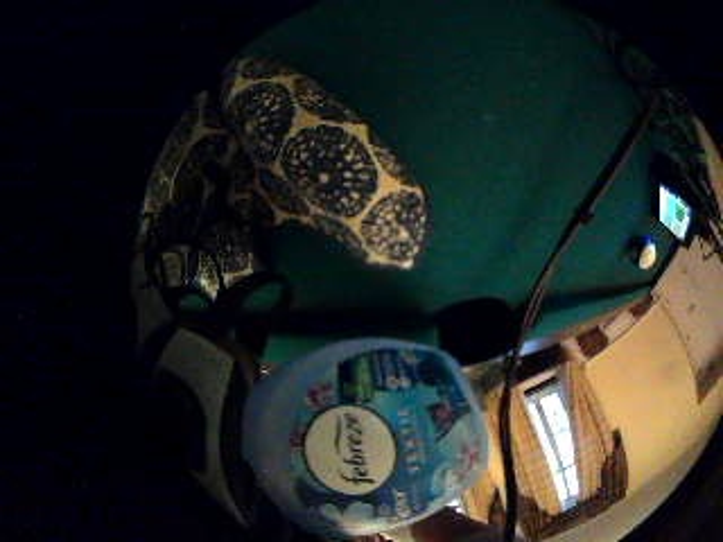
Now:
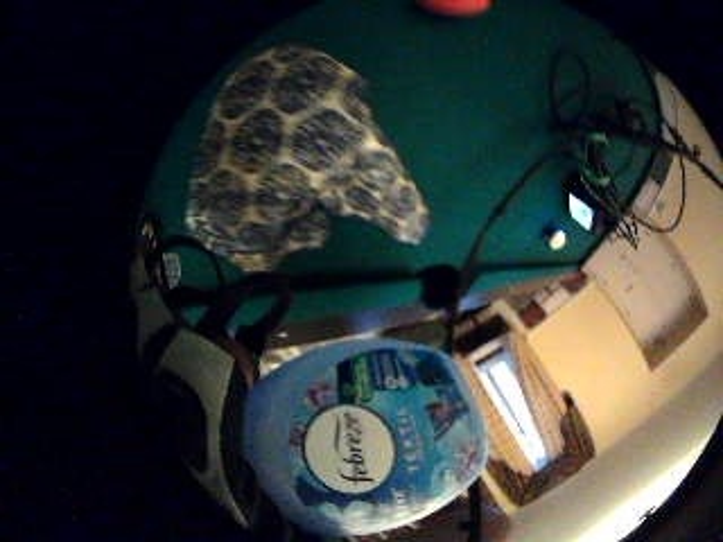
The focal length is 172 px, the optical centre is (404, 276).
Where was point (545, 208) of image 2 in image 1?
[631, 213]
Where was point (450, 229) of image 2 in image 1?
[499, 245]
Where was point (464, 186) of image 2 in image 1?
[515, 161]
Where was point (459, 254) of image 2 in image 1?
[515, 285]
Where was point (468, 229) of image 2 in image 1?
[530, 244]
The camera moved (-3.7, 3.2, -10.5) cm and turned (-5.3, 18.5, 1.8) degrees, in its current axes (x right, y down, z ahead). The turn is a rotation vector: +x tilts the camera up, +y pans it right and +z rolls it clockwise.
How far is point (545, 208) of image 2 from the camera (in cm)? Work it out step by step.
Match in image 1: (631, 213)
Lens distortion: too large to triangulate
Depth by eye ~ 28.8 cm
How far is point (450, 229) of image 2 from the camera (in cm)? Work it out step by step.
Match in image 1: (499, 245)
Lens distortion: too large to triangulate
Depth by eye ~ 25.6 cm
